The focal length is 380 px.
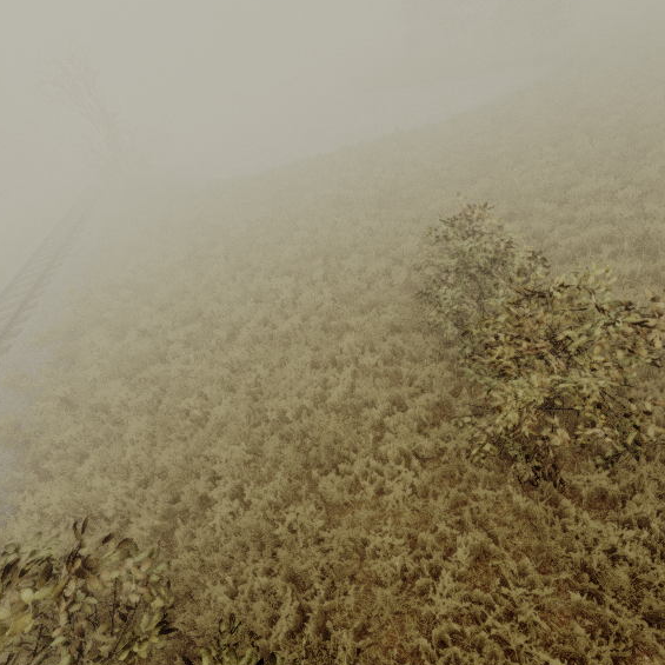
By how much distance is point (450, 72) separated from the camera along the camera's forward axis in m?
32.0

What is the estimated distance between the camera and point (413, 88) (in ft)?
103

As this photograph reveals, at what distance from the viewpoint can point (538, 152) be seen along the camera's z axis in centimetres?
1343

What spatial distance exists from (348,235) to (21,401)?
10233mm

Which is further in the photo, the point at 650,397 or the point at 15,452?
the point at 15,452

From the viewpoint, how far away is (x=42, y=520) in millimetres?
6726

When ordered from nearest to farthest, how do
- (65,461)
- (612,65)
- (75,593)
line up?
(75,593) < (65,461) < (612,65)

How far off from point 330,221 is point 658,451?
11383 mm

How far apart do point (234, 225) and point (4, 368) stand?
9488 millimetres

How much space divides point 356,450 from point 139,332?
8.10m

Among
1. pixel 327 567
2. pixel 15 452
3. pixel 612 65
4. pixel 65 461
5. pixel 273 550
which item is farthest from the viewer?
pixel 612 65

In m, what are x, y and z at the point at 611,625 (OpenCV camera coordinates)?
(2.78, 2.93, 3.75)

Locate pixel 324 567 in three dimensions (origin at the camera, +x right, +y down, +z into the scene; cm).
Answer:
(-11, 301, 475)

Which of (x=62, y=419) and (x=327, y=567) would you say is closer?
(x=327, y=567)

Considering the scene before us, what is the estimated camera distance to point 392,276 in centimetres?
982

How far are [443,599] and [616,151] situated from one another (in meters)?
13.9

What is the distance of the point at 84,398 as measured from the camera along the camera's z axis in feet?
28.8

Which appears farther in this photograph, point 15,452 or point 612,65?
point 612,65

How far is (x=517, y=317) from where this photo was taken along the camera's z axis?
15.3 ft

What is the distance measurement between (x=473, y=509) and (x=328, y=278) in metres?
7.28

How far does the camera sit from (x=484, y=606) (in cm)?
427
